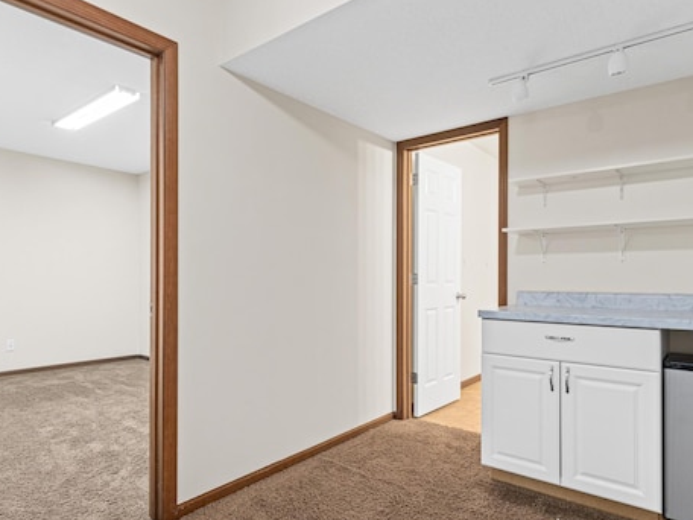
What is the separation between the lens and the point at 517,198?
2961mm

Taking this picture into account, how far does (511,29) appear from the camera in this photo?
6.54ft

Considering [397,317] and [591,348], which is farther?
[397,317]

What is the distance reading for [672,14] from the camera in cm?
187

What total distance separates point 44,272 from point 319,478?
4293mm

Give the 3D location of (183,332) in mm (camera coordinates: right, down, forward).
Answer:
(-747, 332, 2099)

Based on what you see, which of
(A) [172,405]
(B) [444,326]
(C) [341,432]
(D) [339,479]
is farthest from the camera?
(B) [444,326]

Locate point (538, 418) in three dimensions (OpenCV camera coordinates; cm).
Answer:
(91, 75, 217)

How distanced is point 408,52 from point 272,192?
38.6 inches

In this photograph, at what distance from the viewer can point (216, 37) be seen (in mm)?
2303

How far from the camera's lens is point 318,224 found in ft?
9.45

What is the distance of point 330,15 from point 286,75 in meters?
0.59

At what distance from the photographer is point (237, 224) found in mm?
2370

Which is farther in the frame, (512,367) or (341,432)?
(341,432)

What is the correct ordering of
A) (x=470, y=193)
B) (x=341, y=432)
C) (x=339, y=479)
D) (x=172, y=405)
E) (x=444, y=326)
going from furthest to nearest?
(x=470, y=193) > (x=444, y=326) > (x=341, y=432) > (x=339, y=479) > (x=172, y=405)

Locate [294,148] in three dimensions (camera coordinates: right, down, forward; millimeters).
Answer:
(-306, -644, 2730)

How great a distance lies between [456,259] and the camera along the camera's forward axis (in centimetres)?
400

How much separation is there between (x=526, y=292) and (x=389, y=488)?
1424 millimetres

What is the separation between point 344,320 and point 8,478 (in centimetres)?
204

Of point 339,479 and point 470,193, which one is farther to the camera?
point 470,193

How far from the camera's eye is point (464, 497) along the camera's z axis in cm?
221

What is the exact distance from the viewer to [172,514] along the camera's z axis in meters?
1.97

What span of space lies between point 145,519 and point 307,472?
2.80 feet
